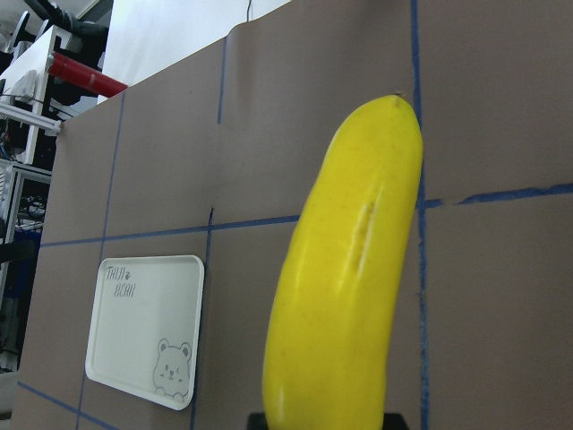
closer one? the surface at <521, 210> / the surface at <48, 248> It's the surface at <521, 210>.
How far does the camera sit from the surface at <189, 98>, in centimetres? Approximately 89.2 cm.
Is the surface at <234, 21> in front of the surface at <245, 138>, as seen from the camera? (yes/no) no
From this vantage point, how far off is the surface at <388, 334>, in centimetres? Its depth is about 13.7 cm.
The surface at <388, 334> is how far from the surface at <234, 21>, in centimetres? Around 100.0 cm, point to point.
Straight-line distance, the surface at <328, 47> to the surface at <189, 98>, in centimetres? About 36.1 cm apart.
